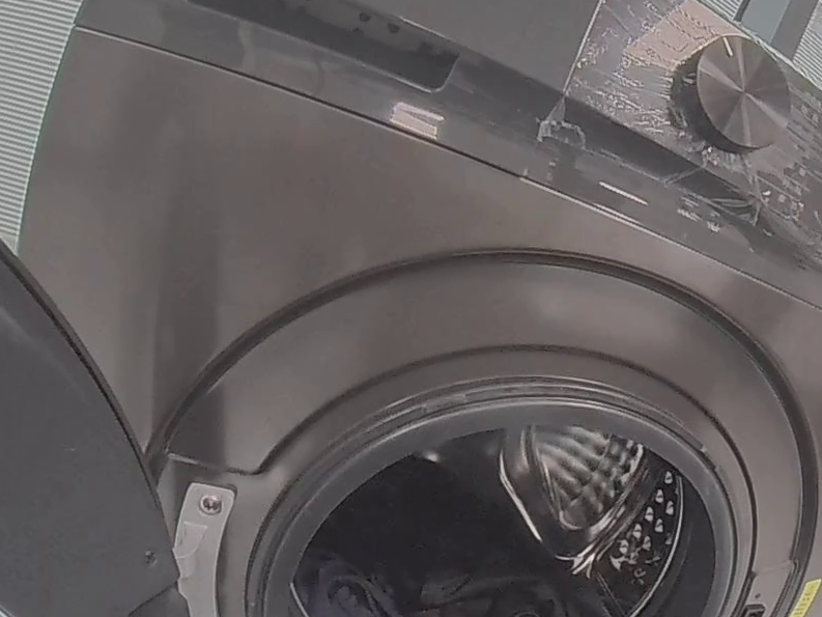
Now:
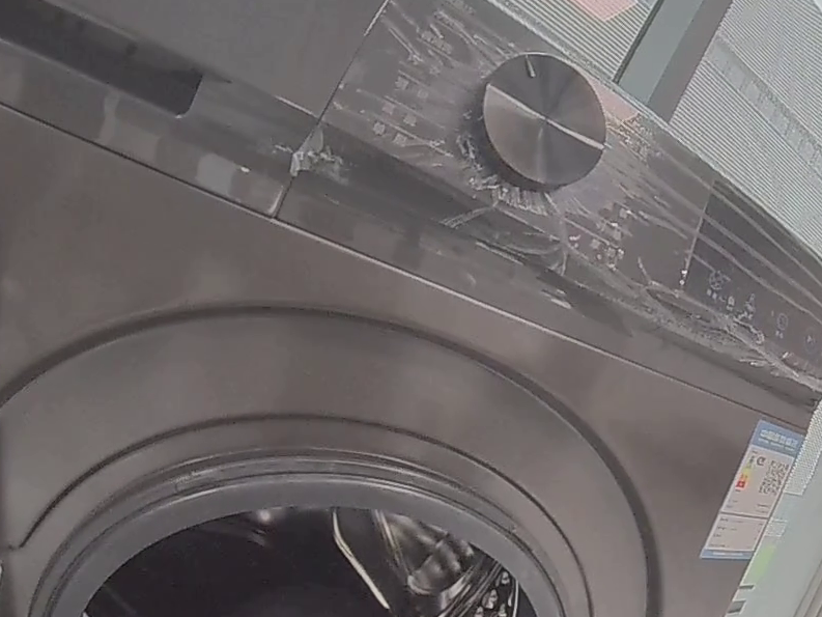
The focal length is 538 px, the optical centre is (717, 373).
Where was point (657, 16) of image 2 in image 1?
out of view
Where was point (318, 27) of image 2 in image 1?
[552, 14]
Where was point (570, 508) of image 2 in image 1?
[747, 432]
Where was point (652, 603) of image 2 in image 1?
[806, 523]
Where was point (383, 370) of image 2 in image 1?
[605, 307]
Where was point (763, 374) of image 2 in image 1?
out of view
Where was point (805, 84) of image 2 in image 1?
out of view
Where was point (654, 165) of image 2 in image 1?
out of view
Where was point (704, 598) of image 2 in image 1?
out of view
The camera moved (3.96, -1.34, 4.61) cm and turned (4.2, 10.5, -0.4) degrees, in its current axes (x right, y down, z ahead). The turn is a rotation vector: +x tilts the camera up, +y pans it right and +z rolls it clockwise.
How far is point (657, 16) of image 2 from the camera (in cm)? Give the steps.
In image 1: out of view, so can't triangulate
Depth ~ 101.1 cm
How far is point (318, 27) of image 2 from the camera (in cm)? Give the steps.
In image 1: (552, 14)
Lens distortion: too large to triangulate
Depth ~ 14.6 cm
